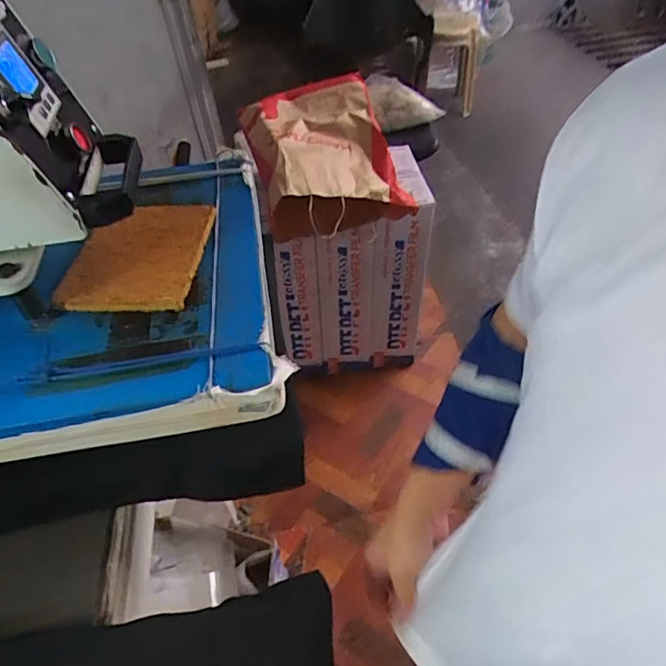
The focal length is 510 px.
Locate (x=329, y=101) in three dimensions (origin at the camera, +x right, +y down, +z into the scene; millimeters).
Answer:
(-9, -563, 1248)

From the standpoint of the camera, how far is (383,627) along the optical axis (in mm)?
1215

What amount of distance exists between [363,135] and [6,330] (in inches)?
36.94

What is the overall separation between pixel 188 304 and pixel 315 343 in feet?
3.648

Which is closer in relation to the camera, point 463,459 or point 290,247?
point 463,459

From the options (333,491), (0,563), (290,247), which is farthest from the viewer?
(333,491)

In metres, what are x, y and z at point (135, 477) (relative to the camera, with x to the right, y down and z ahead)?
(-0.212, 0.155, 0.549)

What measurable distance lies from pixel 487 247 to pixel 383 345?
942mm

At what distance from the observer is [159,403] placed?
44.9cm

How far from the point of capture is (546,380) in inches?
11.34

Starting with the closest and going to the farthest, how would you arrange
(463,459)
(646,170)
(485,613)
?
(646,170), (485,613), (463,459)

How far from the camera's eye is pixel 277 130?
1164 millimetres

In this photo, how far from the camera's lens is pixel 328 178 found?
113.5cm

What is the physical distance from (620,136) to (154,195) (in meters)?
0.583

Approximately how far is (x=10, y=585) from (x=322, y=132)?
1.018 metres

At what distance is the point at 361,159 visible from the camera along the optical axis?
119.3 cm

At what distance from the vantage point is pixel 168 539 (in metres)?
1.041

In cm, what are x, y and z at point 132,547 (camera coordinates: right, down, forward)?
(-22.8, 24.5, 58.5)

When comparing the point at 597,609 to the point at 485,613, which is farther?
the point at 485,613

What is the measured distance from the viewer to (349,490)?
1.466m

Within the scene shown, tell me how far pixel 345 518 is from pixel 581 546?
1.218 m

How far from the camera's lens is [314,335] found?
160.6 cm

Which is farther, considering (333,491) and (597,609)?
(333,491)
